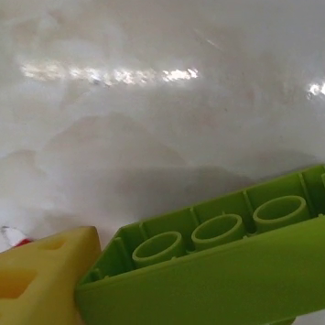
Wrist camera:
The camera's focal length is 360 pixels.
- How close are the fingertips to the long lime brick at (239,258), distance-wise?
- approx. 2.4 centimeters
